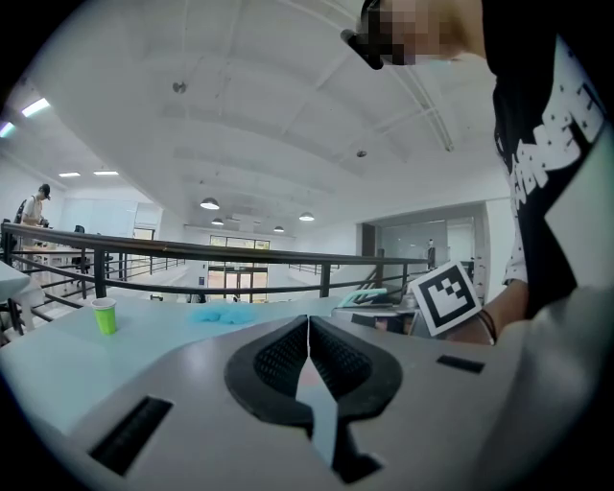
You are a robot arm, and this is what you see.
The blue cloth near (223, 315) has a depth from the camera of forty-four centimetres.
The camera's distance to the point at (311, 238) comes out to seven hundred thirty-five centimetres.
The point at (256, 166) sits four hundred nineteen centimetres from the camera.
Along the camera's viewing axis, the point at (413, 222) is four hundred sixty-three centimetres out.
From the blue cloth near (223, 315) to the point at (275, 247) it is six hundred seventy-two centimetres.
The z-distance from the camera to the point at (351, 237) is five hundred twenty-one centimetres.
In this image, the depth of the point at (275, 247) is roughly seven hundred three centimetres.
